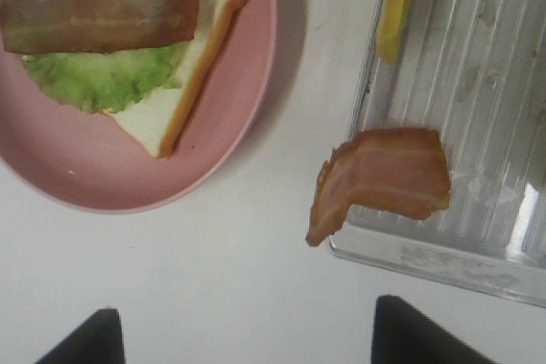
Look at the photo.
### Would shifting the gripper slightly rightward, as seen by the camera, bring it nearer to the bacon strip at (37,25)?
No.

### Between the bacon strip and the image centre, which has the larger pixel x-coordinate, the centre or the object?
The centre.

